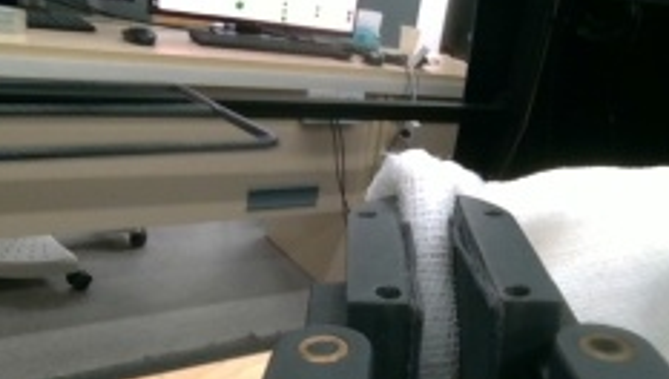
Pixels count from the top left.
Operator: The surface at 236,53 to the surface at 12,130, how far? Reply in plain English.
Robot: The distance from the surface at 236,53 to the surface at 12,130 is 0.54 m.
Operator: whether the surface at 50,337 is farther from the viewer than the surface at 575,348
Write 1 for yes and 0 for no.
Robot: 1
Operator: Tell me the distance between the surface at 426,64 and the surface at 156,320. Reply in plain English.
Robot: A straight line from the surface at 426,64 to the surface at 156,320 would be 1.06 m long.
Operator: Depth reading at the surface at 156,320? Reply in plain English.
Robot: The z-distance from the camera to the surface at 156,320 is 1.70 m.
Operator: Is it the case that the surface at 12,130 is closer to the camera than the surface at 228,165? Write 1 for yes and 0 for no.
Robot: 1
